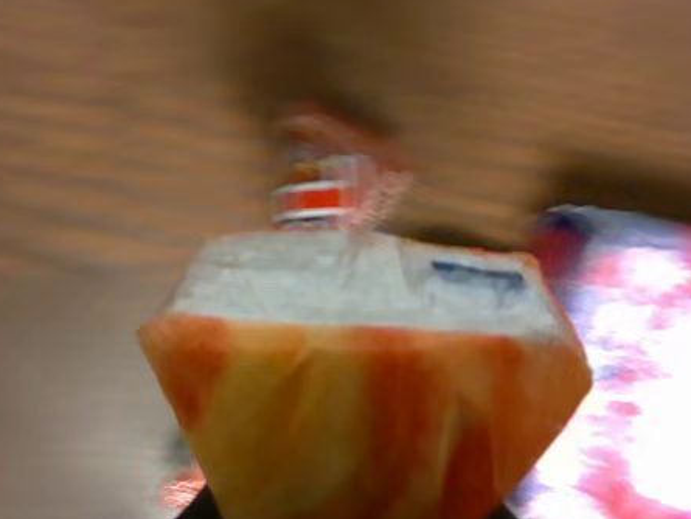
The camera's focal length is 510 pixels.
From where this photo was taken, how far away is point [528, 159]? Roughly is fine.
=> Around 23 centimetres.
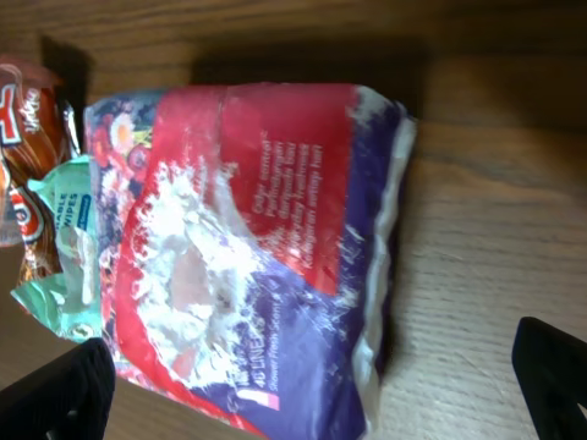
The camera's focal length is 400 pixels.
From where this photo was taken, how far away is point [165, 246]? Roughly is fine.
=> Around 14 centimetres.
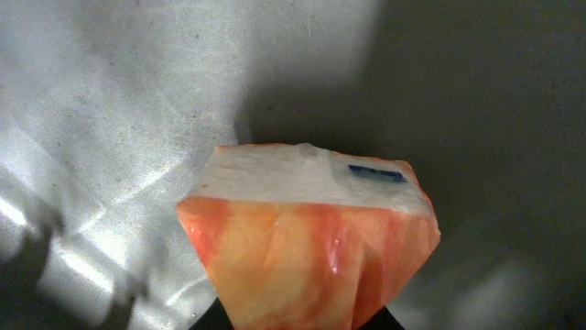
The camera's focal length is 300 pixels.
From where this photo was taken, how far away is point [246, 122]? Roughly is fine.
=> Around 8 centimetres.
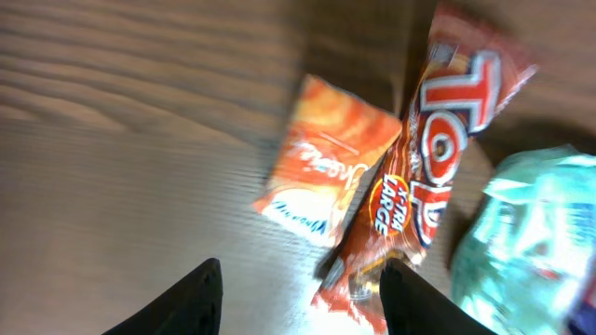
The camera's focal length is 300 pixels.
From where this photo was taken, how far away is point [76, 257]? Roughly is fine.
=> Around 21 centimetres.
